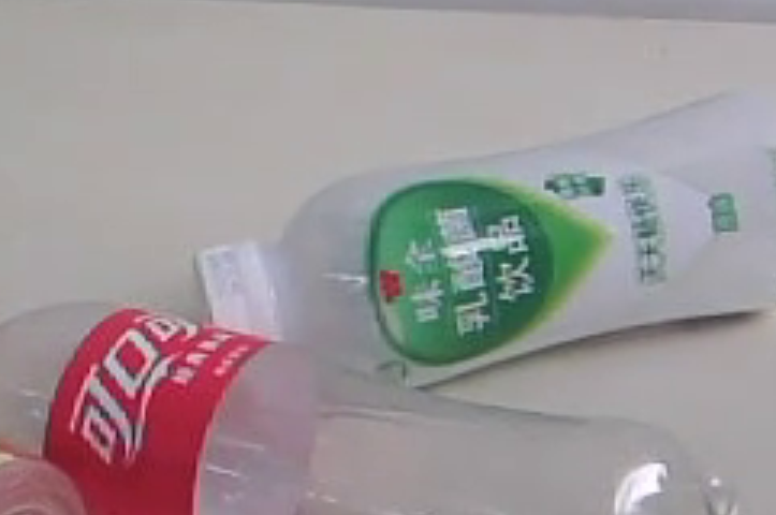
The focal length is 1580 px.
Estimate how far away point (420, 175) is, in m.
0.45
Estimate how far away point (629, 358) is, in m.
0.47
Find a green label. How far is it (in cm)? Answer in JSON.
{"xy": [471, 259], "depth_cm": 43.5}
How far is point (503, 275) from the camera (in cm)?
43.7
